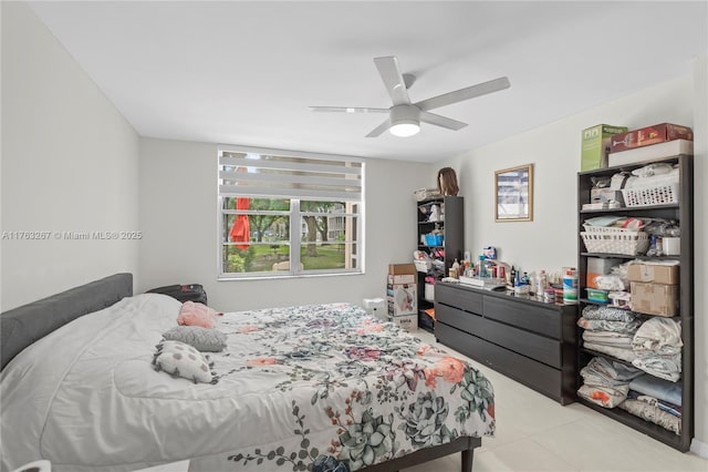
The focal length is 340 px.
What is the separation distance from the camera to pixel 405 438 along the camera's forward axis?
178 cm

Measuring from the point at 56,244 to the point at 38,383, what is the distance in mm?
1077

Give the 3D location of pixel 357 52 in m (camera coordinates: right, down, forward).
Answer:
(0.03, -1.18, 2.17)

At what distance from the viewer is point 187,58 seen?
2246 mm

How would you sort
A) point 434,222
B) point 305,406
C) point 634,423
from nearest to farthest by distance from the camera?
point 305,406
point 634,423
point 434,222

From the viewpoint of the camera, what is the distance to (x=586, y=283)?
2.91 metres

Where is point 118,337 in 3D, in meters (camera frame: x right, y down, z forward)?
(-1.22, 0.53, 1.75)

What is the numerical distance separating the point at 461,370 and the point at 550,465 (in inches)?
34.4

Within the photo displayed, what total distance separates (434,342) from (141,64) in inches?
169

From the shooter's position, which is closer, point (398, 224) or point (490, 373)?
point (490, 373)

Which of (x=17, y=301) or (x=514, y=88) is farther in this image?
(x=514, y=88)

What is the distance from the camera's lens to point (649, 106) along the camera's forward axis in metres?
2.69

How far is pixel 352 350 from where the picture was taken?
7.33 ft

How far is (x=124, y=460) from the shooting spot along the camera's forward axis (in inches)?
51.1

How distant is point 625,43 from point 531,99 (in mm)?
831

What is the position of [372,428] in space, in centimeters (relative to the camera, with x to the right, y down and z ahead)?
(9, 98, 171)

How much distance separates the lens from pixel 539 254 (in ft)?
12.0

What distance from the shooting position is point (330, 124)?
354cm

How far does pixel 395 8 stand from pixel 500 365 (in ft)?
10.9

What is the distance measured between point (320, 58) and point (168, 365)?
202 cm

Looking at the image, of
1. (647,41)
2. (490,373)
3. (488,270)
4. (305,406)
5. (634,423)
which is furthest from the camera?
(488,270)

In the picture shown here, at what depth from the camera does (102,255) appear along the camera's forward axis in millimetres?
2781

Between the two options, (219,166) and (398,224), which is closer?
(219,166)
